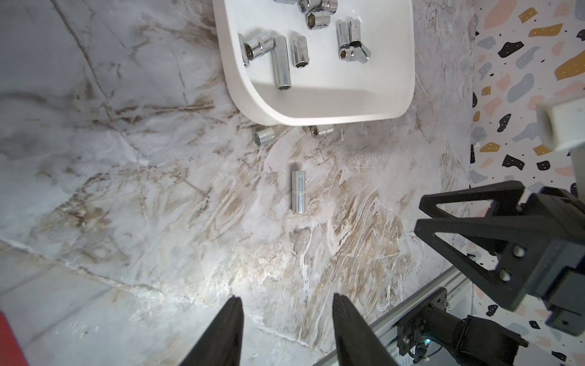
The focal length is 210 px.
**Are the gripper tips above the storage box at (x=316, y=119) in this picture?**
nope

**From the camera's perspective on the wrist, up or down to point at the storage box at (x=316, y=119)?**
up

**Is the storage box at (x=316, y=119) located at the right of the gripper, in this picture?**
yep

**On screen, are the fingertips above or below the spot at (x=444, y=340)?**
above

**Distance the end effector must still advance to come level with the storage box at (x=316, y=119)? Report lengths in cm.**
12.8

